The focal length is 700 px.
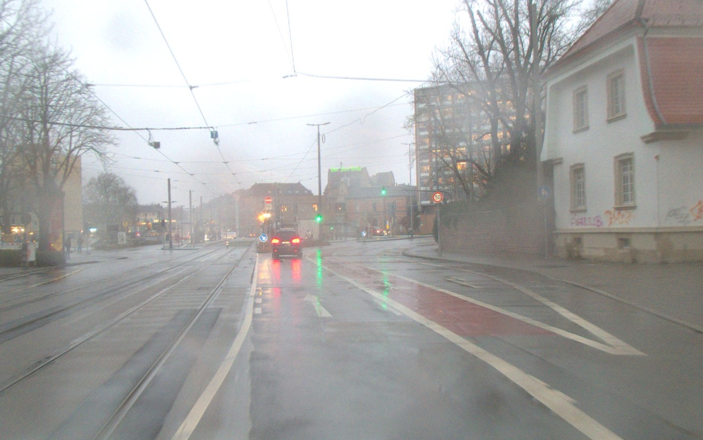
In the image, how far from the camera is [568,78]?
30.8 meters

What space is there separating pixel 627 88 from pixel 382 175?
57.4 feet

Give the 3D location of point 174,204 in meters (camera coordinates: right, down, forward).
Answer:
(-7.99, -0.67, 31.20)

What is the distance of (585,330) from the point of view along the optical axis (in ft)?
36.0

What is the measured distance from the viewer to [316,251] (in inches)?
2176

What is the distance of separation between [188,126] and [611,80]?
17.8 metres

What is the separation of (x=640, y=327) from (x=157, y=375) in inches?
313

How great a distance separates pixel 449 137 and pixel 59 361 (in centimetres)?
3462

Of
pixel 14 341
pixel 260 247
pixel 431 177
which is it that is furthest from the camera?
pixel 260 247

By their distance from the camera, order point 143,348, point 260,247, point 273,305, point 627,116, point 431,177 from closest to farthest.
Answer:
point 143,348, point 627,116, point 431,177, point 260,247, point 273,305

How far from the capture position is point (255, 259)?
54.8 metres

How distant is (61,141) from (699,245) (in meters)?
33.5

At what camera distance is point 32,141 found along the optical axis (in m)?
40.5

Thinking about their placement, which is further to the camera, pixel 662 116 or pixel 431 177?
pixel 431 177

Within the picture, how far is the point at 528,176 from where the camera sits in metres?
39.6

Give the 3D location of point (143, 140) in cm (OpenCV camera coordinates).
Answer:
(-923, -335, 3073)

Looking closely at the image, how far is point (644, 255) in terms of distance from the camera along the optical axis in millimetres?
25083

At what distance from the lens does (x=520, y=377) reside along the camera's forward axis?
7502mm

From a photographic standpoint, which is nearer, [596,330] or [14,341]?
[14,341]

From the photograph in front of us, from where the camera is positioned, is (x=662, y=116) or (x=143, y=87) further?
(x=143, y=87)

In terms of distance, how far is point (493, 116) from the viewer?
4518cm

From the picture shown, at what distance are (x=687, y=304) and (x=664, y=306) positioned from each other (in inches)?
16.6

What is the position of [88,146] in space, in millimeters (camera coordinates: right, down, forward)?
(-16639, -4418, 43800)
